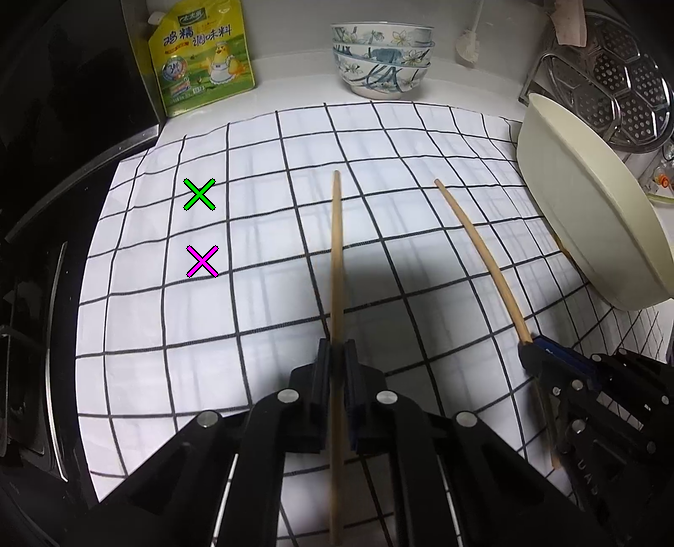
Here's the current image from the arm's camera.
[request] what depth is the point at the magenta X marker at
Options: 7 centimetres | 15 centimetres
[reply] 15 centimetres
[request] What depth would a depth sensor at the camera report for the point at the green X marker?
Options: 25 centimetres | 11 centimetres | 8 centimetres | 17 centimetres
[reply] 17 centimetres
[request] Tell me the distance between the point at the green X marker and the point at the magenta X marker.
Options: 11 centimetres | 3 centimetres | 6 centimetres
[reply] 6 centimetres
